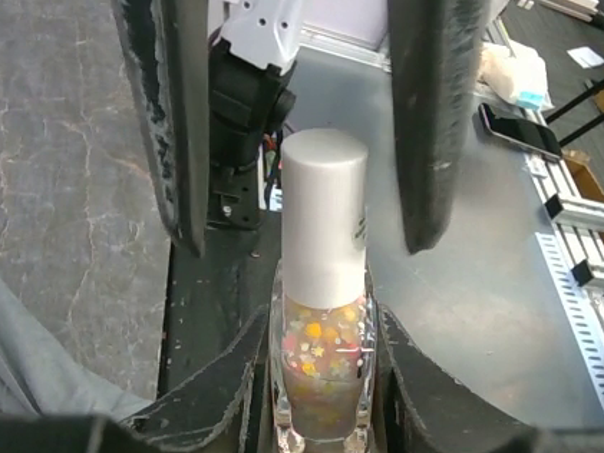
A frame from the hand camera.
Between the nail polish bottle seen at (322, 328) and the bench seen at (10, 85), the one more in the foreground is the nail polish bottle.
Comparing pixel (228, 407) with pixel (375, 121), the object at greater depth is pixel (375, 121).
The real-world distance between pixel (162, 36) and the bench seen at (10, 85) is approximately 0.59 m.
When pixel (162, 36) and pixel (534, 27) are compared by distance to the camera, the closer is pixel (162, 36).
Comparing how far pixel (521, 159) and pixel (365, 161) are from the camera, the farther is pixel (521, 159).
